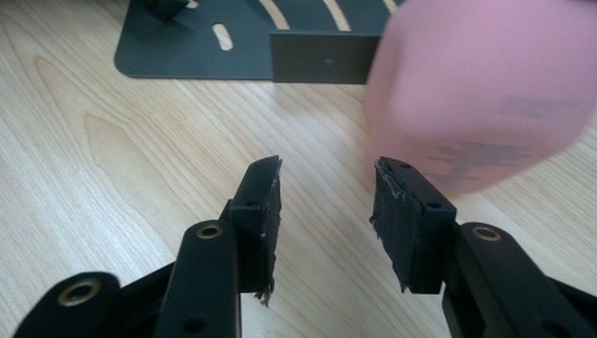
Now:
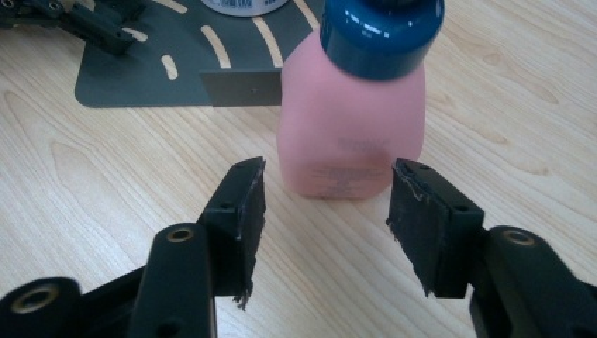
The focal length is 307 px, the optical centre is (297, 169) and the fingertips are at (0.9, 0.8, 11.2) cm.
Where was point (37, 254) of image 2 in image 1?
[63, 245]
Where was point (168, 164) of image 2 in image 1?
[221, 145]
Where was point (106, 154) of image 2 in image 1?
[148, 131]
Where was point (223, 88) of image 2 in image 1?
[293, 56]
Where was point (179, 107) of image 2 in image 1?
[233, 81]
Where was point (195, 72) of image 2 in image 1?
[252, 42]
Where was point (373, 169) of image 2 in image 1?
[522, 148]
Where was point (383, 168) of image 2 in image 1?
[533, 148]
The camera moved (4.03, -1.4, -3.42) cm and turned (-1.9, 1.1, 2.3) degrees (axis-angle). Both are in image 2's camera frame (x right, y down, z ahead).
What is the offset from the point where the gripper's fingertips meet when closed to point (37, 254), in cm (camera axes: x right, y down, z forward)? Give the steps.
In image 1: (63, 245)
Lens distortion: small
Corrected for the turn = (63, 245) rotated by (1.9, -1.1, -2.3) degrees = (59, 245)
Parallax in x = 59 - 37 = 22 px
Pixels from centre = 59 - 297 = -238 px
Depth = (focal length * move right - pixels from centre * move ahead) / parallax = (307 * 4.03 - (-238) * (-3.42)) / 22 = (1237.21 - 813.96) / 22 = 423.25 / 22 = 19.2 cm
Right of the camera ~ -16.4 cm
Down from the camera ~ 5.3 cm
From the fingertips = (right, down, depth) - fingertips = (-16.4, 5.3, 19.2) - (0.9, 0.8, 11.2) = (-17.3, 4.5, 8.0) cm
Would the fingertips close on that exact spot? no
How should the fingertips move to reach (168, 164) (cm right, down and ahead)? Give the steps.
In image 1: (221, 145)
Lens distortion: small
Corrected for the turn = (221, 145) rotated by (1.9, -1.1, -2.3) degrees = (213, 138)
Parallax in x = 213 - 168 = 45 px
Pixels from centre = 213 - 297 = -84 px
Depth = (focal length * move right - pixels from centre * move ahead) / parallax = (307 * 4.03 - (-84) * (-3.42)) / 45 = (1237.21 - 287.28) / 45 = 949.93 / 45 = 21.1 cm
Right of the camera = (x - centre x) * depth / focal length = (168 - 297) * 21.1 / 307 = -8.9 cm
Down from the camera = (y - centre y) * depth / focal length = (164 - 169) * 21.1 / 307 = -0.3 cm
From the fingertips = (right, down, depth) - fingertips = (-8.9, -0.3, 21.1) - (0.9, 0.8, 11.2) = (-9.8, -1.1, 9.9) cm
Would the fingertips close on that exact spot? no
